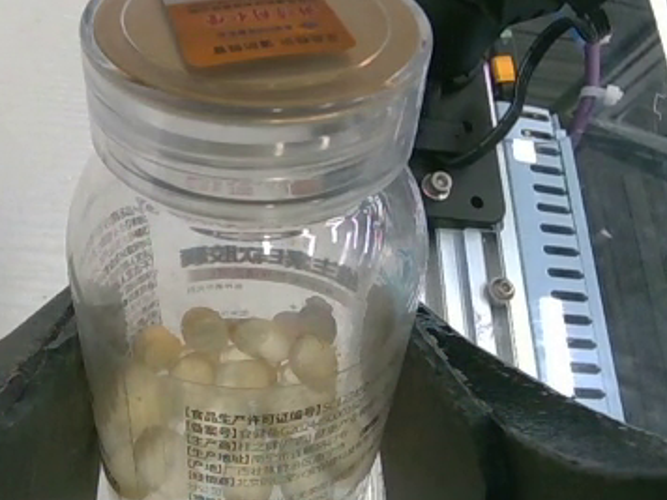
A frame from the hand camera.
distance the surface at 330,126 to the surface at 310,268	2.0 cm
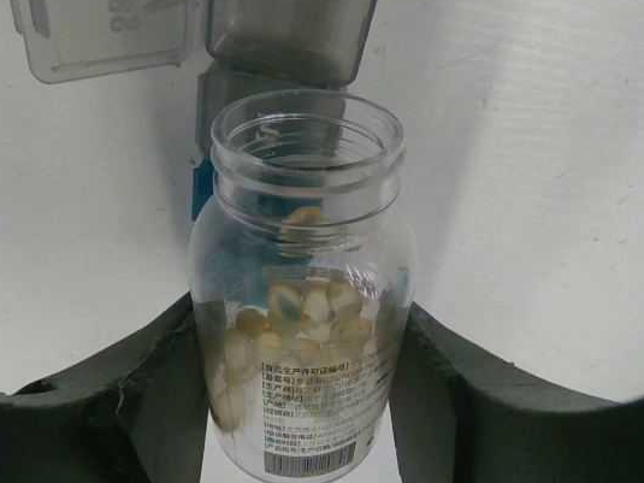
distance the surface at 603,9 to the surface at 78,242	19.7 cm
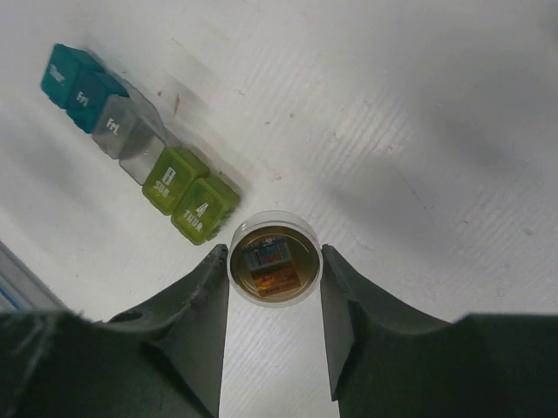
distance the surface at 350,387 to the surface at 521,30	17.9 cm
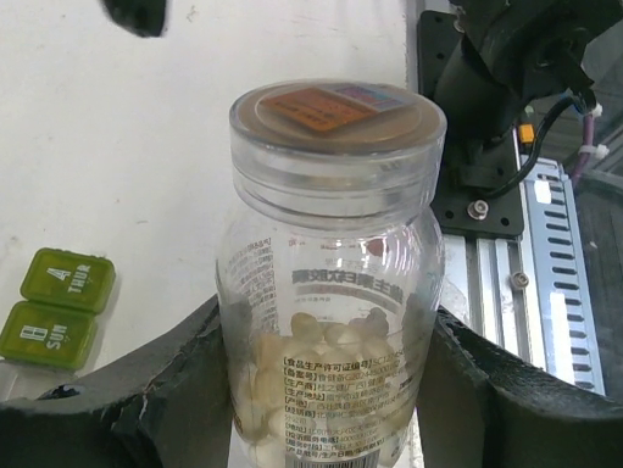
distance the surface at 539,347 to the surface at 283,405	24.6 cm
